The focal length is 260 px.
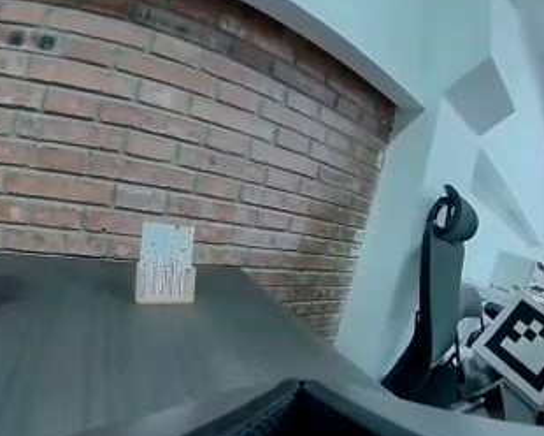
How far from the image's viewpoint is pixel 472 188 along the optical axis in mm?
1561

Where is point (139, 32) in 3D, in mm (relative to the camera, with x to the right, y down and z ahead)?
(-294, -412, 514)

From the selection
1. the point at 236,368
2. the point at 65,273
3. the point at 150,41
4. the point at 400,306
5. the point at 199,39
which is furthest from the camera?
the point at 400,306

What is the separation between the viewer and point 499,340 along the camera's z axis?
14.1 cm

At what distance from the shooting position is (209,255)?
2.260 feet

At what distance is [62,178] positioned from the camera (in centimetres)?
49.4

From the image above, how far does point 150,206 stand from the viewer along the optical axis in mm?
597

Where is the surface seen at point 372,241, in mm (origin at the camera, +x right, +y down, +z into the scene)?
(374, 83, 938)

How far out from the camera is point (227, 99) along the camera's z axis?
64.2 cm

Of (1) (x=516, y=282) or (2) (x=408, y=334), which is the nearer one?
(2) (x=408, y=334)

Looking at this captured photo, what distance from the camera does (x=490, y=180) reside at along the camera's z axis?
4.521 ft

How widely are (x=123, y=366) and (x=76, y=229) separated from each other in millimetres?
396

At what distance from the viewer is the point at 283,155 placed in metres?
0.747

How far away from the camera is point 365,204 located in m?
0.949

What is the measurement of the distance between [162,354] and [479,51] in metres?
1.148

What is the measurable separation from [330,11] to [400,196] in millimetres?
609

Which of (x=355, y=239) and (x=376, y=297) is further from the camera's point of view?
(x=355, y=239)

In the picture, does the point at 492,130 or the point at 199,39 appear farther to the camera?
the point at 492,130

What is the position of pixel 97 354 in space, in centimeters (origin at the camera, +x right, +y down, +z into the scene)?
(-21.1, 15.3, 26.3)

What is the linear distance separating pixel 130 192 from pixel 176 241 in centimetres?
20.9

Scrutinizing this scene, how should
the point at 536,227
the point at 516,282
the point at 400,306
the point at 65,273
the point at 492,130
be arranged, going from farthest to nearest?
1. the point at 536,227
2. the point at 516,282
3. the point at 492,130
4. the point at 400,306
5. the point at 65,273

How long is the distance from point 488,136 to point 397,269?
93.7 centimetres

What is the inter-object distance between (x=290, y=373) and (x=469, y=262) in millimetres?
1981
